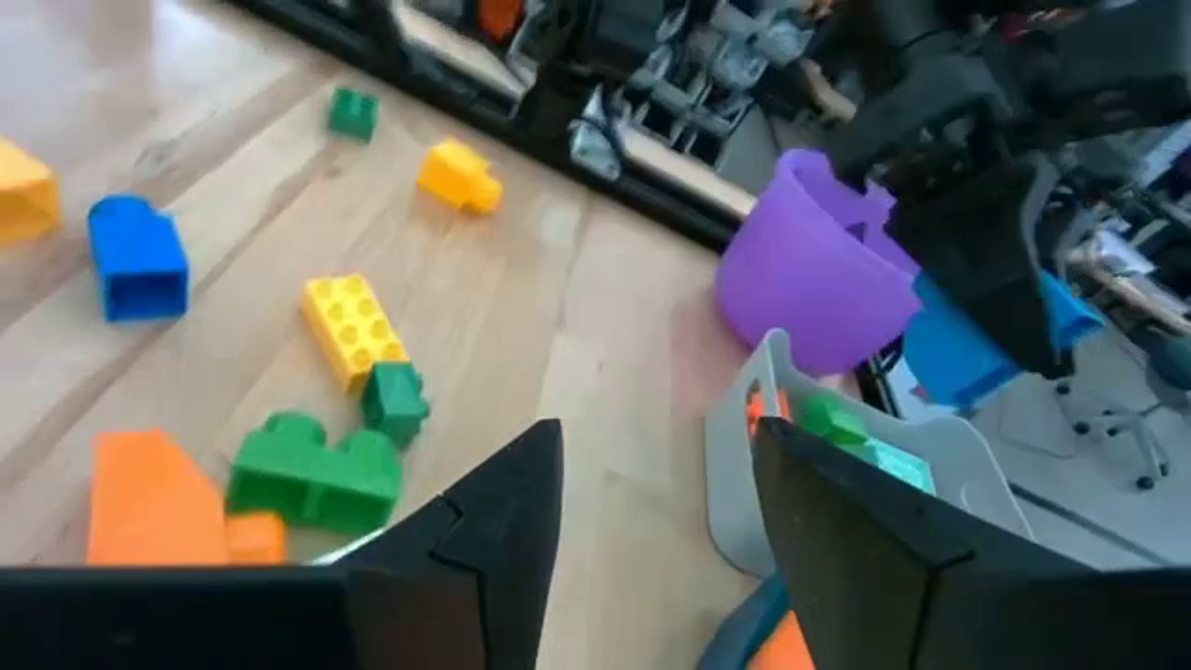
<question>To pass between the blue brick near (142, 268) and the purple cup without going around either, which side of the blue brick near (142, 268) should the fingers skim past, left or right?</question>
<answer>Right.</answer>
<question>If the camera may only move in a straight line, which of the blue brick near (142, 268) or the purple cup is the longer trip to bump?</question>
<answer>The purple cup.</answer>
<question>Suppose the yellow brick near (341, 308) is centered in the frame; which way should the camera turn to center the purple cup instead, left or right?</question>
<answer>Right.</answer>
<question>Suppose the blue brick near (142, 268) gets towed away from the yellow brick near (341, 308). Which side of the blue brick near (142, 268) is at the back, left or right?</question>
<answer>Right.</answer>
